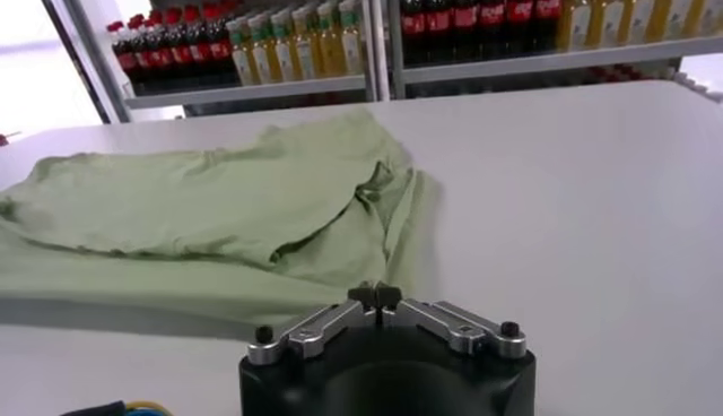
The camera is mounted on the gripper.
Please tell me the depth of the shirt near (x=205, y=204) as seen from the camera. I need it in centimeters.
Approximately 41 cm.
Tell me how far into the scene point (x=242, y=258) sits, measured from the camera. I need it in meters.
Its depth is about 0.31 m.
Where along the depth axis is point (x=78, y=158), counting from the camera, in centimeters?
It's 57 cm away.
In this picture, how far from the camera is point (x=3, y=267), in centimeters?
The depth is 35 cm.
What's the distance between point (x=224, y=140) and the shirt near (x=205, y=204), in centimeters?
Straight line: 20 cm.
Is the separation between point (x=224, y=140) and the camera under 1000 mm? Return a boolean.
true
